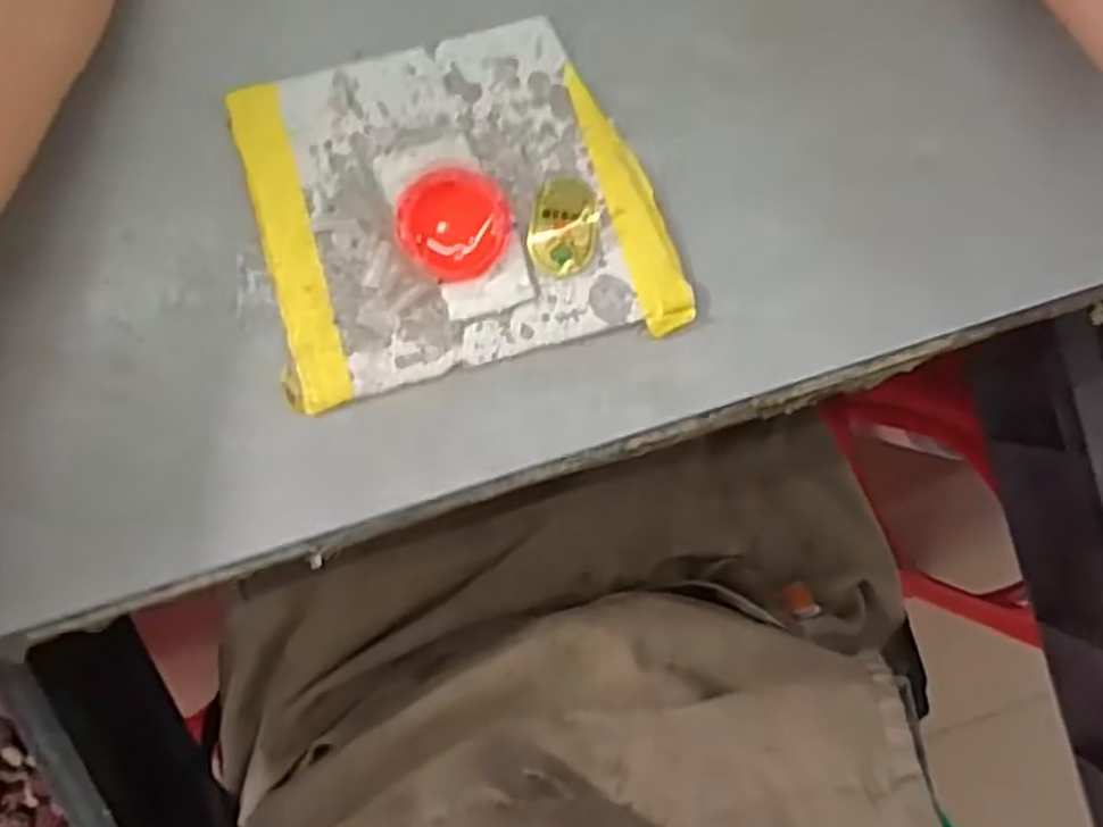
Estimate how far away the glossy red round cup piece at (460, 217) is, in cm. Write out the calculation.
Opposite edges: (451, 165), (451, 283)
Actual size: about 3.3 cm
Apparent size = 283 - 165 = 118 px
Focal length: about 860 px
Depth = focal length * actual size / apparent size = 860 * 3.3 / 118 = 24.1 cm
